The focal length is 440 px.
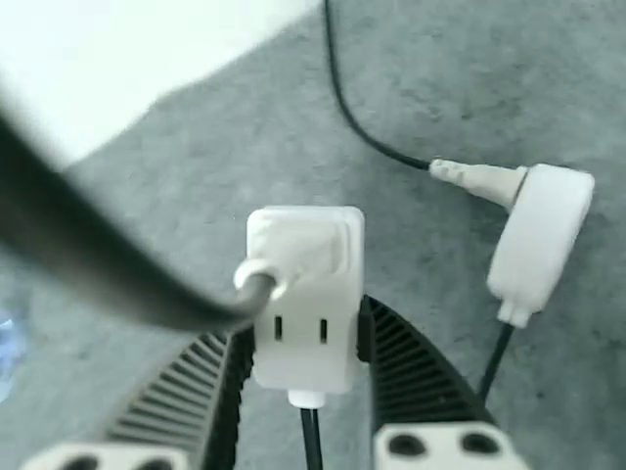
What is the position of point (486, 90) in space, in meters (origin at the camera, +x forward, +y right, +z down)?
(0.208, 0.083, -0.068)

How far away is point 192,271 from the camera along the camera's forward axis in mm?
242

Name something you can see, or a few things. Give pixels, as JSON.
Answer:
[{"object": "white plug", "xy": [305, 243]}, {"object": "white outlet socket", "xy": [301, 357]}]

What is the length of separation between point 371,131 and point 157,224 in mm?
134

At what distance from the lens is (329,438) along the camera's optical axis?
194 millimetres

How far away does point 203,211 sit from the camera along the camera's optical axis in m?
0.250

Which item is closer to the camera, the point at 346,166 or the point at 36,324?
the point at 346,166

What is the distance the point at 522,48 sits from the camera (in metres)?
0.207

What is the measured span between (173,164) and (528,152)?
0.193m

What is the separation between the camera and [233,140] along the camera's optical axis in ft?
0.838

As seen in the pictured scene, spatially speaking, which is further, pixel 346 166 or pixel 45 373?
pixel 45 373

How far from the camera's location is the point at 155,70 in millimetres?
292

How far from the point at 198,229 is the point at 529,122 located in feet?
0.575

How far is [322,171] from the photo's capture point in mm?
229

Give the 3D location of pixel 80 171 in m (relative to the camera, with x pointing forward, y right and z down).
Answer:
(0.295, -0.153, -0.042)

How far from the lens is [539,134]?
194 mm

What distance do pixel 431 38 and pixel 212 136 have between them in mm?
132

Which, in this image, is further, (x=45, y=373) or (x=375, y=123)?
(x=45, y=373)
